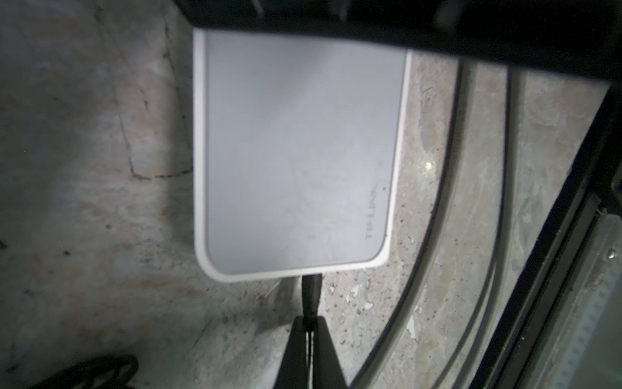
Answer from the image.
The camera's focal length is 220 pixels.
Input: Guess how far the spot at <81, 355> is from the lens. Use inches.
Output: Roughly 3.0 in.
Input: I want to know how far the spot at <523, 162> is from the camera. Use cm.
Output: Roughly 14.4 cm.
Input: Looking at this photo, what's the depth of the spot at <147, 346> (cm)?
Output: Roughly 8.2 cm.
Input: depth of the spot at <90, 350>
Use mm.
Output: Roughly 76 mm.
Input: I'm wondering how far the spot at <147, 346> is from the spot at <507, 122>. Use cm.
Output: Roughly 21.3 cm.
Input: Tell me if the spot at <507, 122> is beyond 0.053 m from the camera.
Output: Yes.
